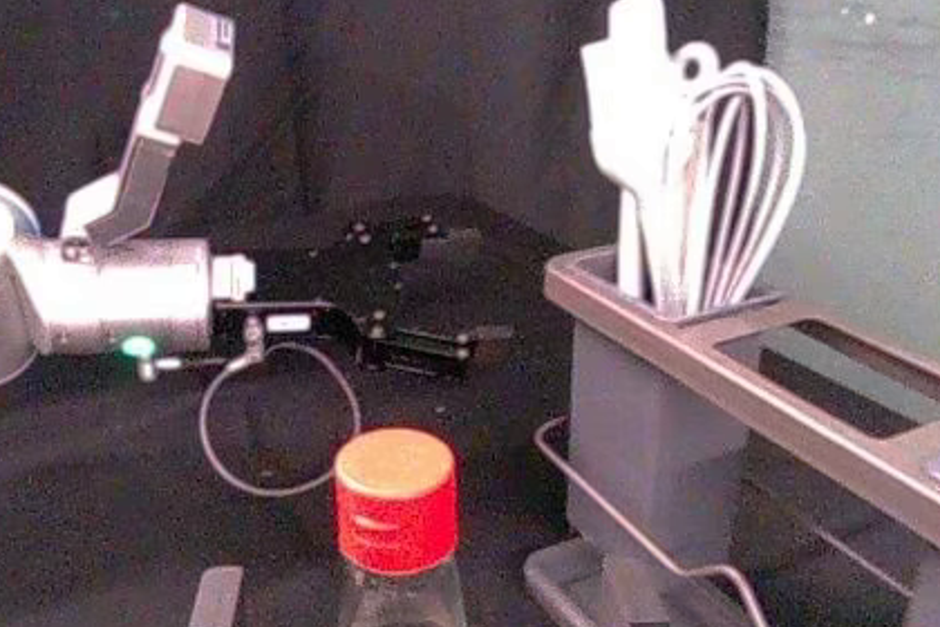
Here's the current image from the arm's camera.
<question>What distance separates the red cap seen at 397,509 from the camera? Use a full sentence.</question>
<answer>The camera is separated from the red cap seen at 397,509 by 20.0 centimeters.</answer>
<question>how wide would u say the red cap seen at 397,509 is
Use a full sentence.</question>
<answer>For the red cap seen at 397,509, the width is 2.8 centimeters.</answer>
